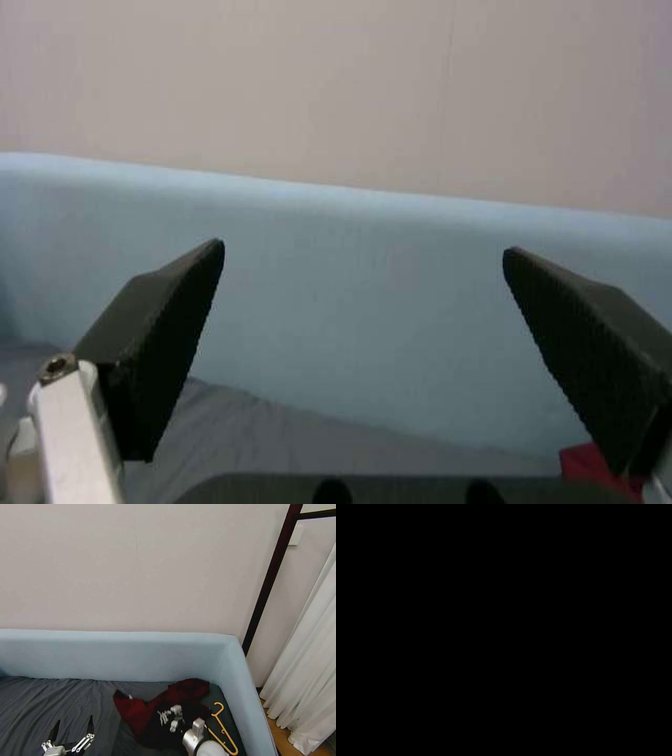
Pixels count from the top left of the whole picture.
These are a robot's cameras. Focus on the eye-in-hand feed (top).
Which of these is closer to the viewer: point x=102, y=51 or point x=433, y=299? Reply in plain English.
The nearer one is point x=433, y=299.
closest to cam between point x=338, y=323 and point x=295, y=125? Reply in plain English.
The nearer one is point x=338, y=323.
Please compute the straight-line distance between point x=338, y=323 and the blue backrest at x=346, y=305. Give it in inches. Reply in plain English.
The distance is about 0.8 inches.
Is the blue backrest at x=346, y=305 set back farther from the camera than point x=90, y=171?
no
